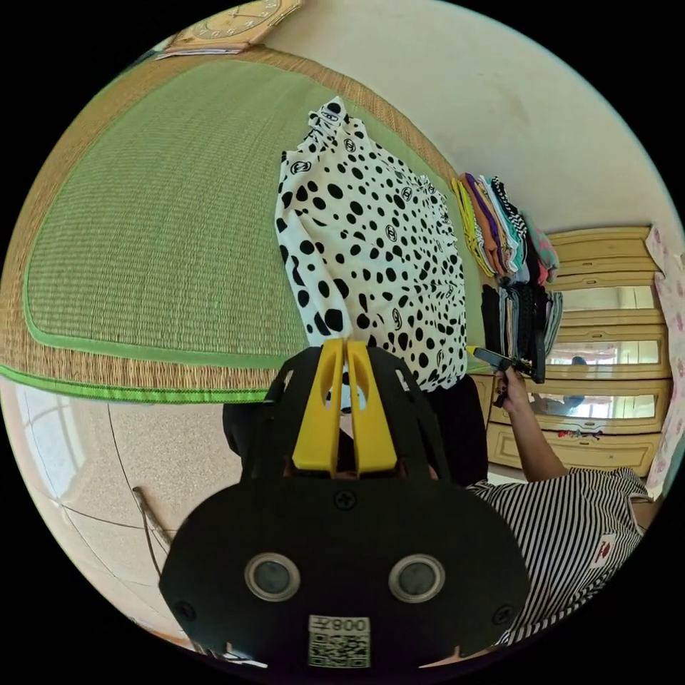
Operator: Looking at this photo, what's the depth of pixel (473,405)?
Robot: 49.5cm.
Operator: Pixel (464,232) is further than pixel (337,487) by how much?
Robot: 57.3cm.
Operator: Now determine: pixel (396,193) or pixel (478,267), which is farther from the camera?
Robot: Pixel (478,267).
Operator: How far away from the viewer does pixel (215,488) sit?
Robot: 59.3cm.
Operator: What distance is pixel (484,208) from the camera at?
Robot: 55.9cm.
